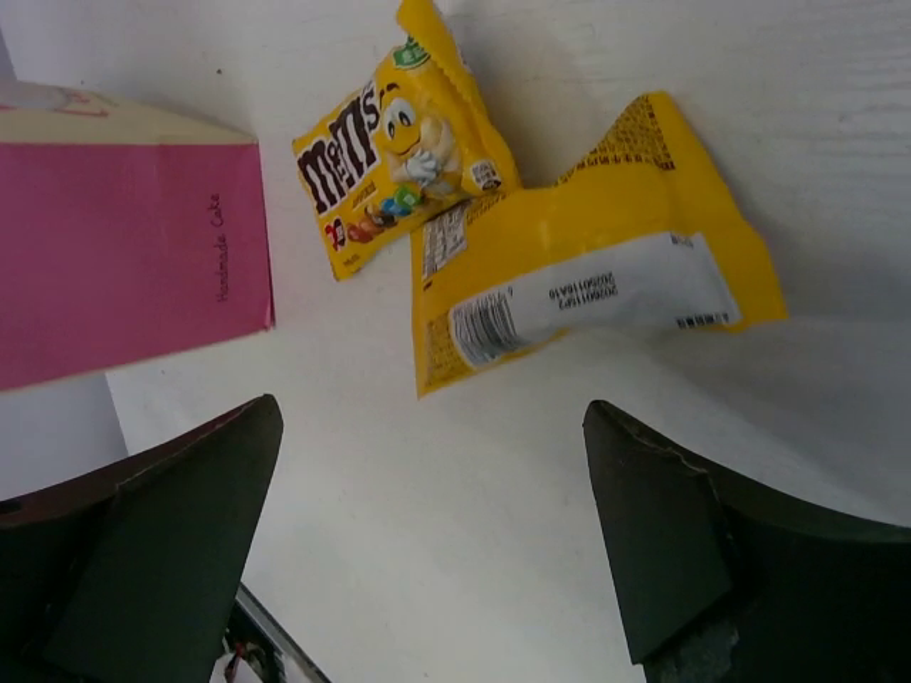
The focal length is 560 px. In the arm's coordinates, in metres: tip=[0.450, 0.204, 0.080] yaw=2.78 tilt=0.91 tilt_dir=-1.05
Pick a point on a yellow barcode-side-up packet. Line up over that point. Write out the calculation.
Yellow barcode-side-up packet: at (598, 292)
Spot straight below the gripper: (558, 357)
Offset right in the picture: about 0.037 m
Offset up in the picture: about 0.038 m
Picture right, in the arm's axes = (cos(yaw), sin(yaw)) = (cos(2.78), sin(2.78)) = (-0.935, 0.354)
Picture up, in the arm's axes = (-sin(yaw), cos(yaw)) = (-0.354, -0.935)
Move = offset right * picture right + offset up * picture up = 0.037 * (-0.935, 0.354) + 0.038 * (-0.354, -0.935) = (-0.048, -0.022) m
Goal = tip + move = (0.450, 0.204) + (-0.048, -0.022) = (0.402, 0.182) m
Length of the move = sqrt((-0.048)^2 + (-0.022)^2) = 0.053 m
Lined up to begin with (within 0.02 m)? 0.053 >= 0.02, so no
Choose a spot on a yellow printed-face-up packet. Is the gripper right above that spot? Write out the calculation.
Yellow printed-face-up packet: at (399, 157)
Spot straight below the gripper: (558, 357)
Offset right in the picture: about -0.042 m
Offset up in the picture: about 0.063 m
Picture right, in the arm's axes = (cos(yaw), sin(yaw)) = (cos(2.78), sin(2.78)) = (-0.935, 0.354)
Picture up, in the arm's axes = (-sin(yaw), cos(yaw)) = (-0.354, -0.935)
Move = offset right * picture right + offset up * picture up = -0.042 * (-0.935, 0.354) + 0.063 * (-0.354, -0.935) = (0.017, -0.074) m
Goal = tip + move = (0.450, 0.204) + (0.017, -0.074) = (0.467, 0.130) m
Length of the move = sqrt(0.017^2 + (-0.074)^2) = 0.076 m
Lined up (within 0.02 m)? 0.076 >= 0.02, so no
